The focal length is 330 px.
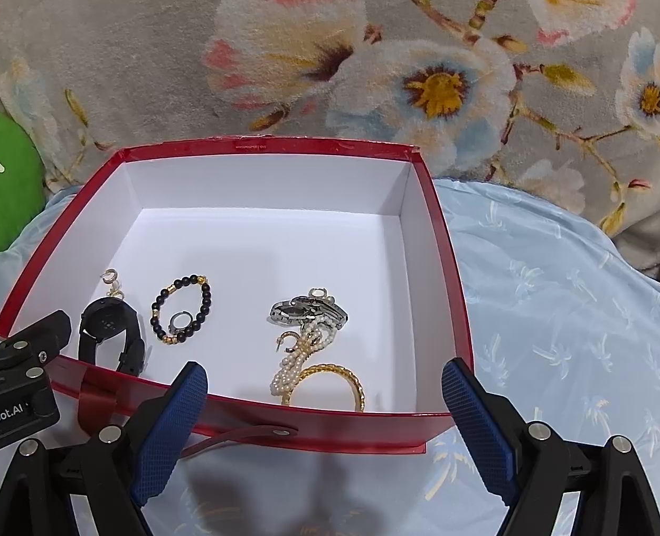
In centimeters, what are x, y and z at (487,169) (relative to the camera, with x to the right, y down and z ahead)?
(21.4, -13.6, 39.5)

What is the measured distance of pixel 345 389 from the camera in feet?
0.750

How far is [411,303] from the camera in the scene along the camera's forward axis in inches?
11.00

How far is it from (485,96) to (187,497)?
1.507 feet

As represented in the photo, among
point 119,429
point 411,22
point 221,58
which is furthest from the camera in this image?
point 221,58

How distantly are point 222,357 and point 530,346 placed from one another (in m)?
0.285

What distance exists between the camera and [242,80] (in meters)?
0.312

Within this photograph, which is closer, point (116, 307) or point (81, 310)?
point (116, 307)

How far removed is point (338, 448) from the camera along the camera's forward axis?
0.657 ft

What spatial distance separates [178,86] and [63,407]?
36.2cm

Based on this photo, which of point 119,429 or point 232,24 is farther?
point 232,24

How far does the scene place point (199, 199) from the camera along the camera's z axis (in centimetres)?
34.9

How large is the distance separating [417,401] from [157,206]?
13.90 inches

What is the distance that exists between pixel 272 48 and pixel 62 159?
40.3cm

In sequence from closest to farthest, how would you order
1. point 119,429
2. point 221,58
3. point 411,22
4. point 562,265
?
point 119,429 → point 411,22 → point 221,58 → point 562,265

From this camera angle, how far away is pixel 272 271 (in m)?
0.302

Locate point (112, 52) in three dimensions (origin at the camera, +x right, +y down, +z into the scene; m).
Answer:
(-0.261, -0.265, 0.266)

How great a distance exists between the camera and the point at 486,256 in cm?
32.5

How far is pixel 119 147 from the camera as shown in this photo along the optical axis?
1.249 ft

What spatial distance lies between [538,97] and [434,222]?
0.238 metres

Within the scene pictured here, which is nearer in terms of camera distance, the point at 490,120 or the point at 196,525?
the point at 196,525

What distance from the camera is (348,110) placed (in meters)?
0.346

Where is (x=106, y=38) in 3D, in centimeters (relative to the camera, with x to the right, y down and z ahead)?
(-26.3, -27.7, 24.8)
